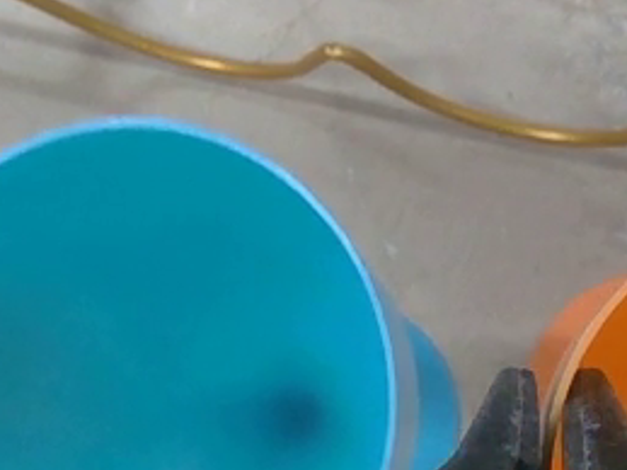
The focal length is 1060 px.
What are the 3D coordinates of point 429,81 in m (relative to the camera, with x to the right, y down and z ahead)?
(0.038, -0.049, 0.340)

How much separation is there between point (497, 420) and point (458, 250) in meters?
0.212

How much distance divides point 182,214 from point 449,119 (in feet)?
0.509

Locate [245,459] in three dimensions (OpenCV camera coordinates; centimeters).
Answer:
(-1.5, 5.5, 26.7)

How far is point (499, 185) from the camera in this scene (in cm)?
32.9

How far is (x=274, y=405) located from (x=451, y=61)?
0.430 feet

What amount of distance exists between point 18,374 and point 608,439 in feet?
0.422

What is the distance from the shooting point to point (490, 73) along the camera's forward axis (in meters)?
0.337

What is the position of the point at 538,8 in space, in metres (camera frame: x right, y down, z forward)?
(0.073, -0.074, 0.338)

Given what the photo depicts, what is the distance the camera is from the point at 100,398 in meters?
0.228

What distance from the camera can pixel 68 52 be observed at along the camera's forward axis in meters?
0.368

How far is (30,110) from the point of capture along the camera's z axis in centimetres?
36.7

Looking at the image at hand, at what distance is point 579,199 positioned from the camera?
0.322m

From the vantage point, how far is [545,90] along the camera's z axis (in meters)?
0.332

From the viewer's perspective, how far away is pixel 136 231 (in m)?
0.204

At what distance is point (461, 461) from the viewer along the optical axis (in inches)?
4.15

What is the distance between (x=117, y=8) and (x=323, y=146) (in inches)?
3.28

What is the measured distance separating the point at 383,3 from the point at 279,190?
7.50 inches
